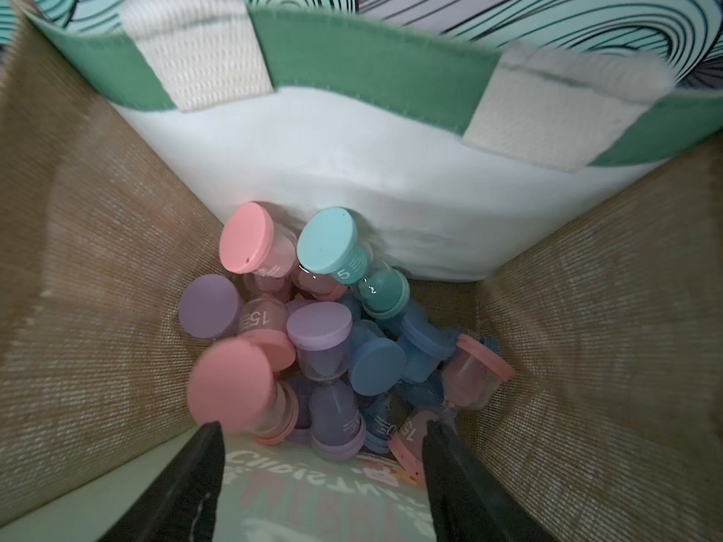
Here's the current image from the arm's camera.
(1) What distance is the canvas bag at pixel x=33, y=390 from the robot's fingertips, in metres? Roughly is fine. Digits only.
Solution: 0.11
